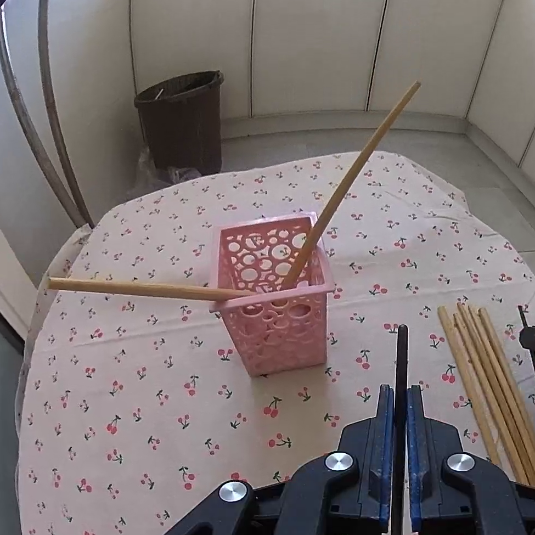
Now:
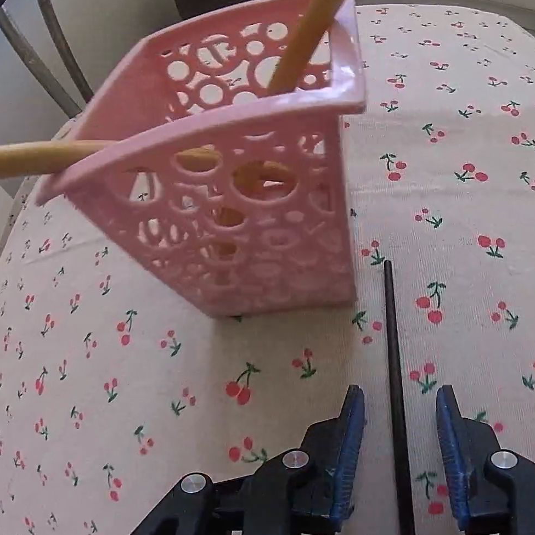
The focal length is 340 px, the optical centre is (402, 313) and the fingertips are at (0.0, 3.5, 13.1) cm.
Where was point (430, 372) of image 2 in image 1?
[366, 391]
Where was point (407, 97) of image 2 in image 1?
[339, 245]
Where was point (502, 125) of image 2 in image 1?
[395, 256]
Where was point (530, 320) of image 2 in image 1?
[416, 362]
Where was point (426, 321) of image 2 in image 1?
[361, 368]
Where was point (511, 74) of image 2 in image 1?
[402, 214]
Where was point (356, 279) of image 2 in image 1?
[326, 352]
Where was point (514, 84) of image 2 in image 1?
[404, 223]
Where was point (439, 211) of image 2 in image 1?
[362, 313]
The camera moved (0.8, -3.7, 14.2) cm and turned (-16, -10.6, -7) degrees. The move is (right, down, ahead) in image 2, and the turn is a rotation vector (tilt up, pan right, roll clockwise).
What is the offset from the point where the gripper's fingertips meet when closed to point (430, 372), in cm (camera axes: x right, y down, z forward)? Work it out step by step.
In image 1: (366, 391)
Lens distortion: small
Corrected for the turn = (366, 391) rotated by (16, 10.6, 7) degrees = (426, 294)
Parallax in y = 294 - 372 = -78 px
Pixels from centre = 294 - 313 = -19 px
Depth = (focal length × move down - pixels from centre × move ahead) / parallax = (340 × (-3.7) - (-19) × 14.2) / (-78) = (-1258 - (-269.8)) / (-78) = -988.2 / (-78) = 12.7 cm
Right of the camera = (x - centre x) × depth / focal length = (430 - 402) × 12.7 / 340 = 1.0 cm
Down from the camera = (y - centre y) × depth / focal length = (372 - 313) × 12.7 / 340 = 2.2 cm
Offset = (right, down, depth) - fingertips = (1.0, 2.2, 12.7) - (0.0, 3.5, 13.1) = (1.0, -1.3, -0.4) cm
Is that point where the fingertips would close? maybe
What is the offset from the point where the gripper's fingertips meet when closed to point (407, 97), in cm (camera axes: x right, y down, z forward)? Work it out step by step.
In image 1: (339, 245)
Lens distortion: too large to triangulate
Depth by eye ≈ 17.9 cm
Right of the camera ≈ 0.3 cm
Down from the camera ≈ -13.4 cm
Offset = (right, down, depth) - fingertips = (0.3, -13.4, 17.9) - (0.0, 3.5, 13.1) = (0.3, -16.9, 4.8) cm
Is that point where the fingertips would close? no
